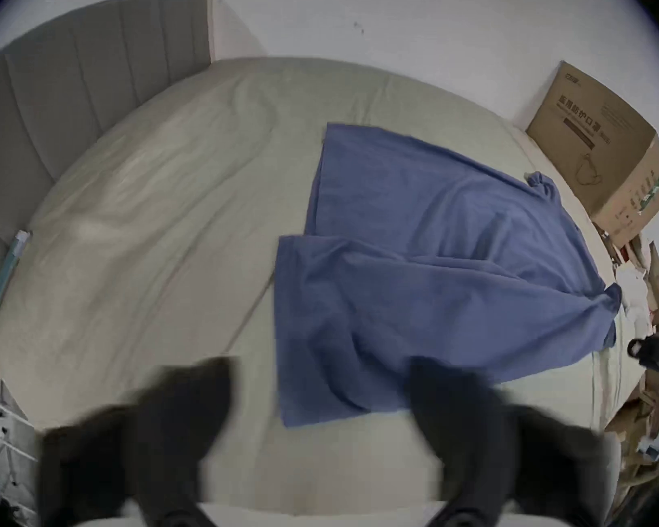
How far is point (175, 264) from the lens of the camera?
0.582 ft

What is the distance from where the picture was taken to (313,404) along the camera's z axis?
0.14m

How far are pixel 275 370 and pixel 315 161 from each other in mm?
236

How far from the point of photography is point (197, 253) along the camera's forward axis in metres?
0.19

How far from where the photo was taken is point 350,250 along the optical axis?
204mm

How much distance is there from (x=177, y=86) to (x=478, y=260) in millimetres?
818

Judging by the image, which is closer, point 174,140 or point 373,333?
point 373,333

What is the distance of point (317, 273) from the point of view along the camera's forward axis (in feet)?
0.62

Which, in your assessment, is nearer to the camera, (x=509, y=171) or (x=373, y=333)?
(x=373, y=333)

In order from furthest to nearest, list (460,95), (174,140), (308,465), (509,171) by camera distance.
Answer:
1. (460,95)
2. (509,171)
3. (174,140)
4. (308,465)

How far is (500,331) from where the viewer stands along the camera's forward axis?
18.5 centimetres

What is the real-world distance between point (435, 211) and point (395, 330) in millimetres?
160

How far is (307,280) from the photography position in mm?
184

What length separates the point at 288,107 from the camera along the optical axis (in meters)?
0.35

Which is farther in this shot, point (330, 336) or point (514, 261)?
point (514, 261)

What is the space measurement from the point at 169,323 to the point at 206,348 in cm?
4.0

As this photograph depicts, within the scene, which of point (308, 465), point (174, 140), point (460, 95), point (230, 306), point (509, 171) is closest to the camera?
point (308, 465)

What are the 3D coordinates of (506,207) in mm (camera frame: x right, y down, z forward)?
(290, -90, 298)

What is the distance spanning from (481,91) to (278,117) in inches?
38.21

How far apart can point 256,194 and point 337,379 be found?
0.628ft

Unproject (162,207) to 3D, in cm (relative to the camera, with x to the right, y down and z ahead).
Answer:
(-18.4, -6.2, 20.5)

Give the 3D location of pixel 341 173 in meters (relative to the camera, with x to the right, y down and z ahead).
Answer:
(0.015, -0.107, 0.261)

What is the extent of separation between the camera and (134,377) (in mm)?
124
